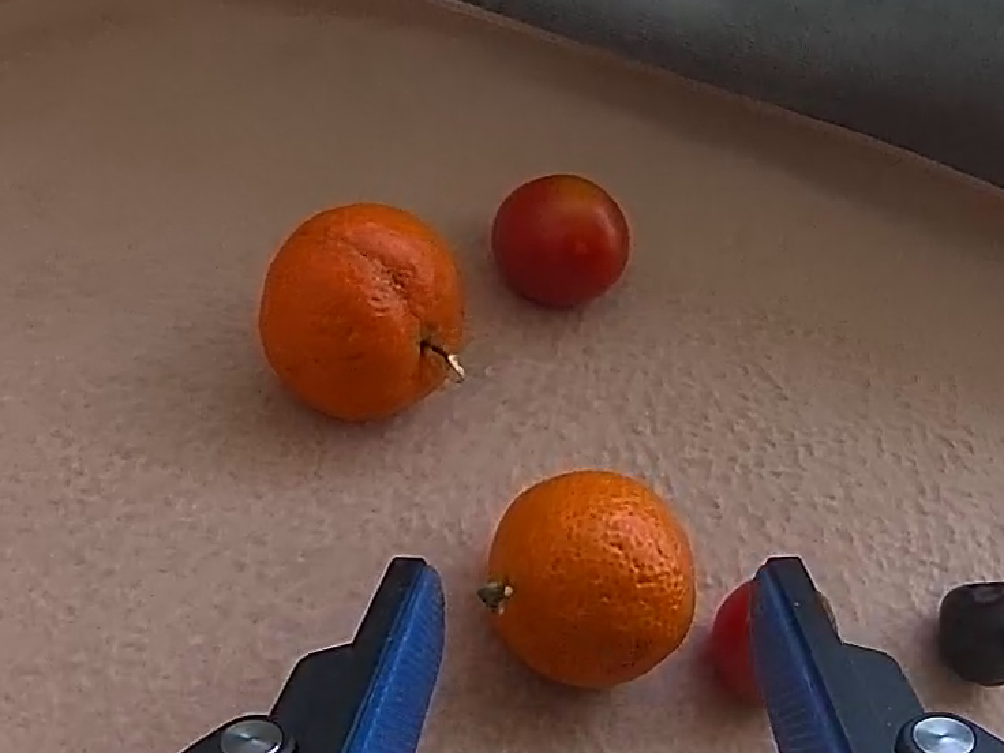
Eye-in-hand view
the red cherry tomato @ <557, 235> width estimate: 3.1 centimetres.
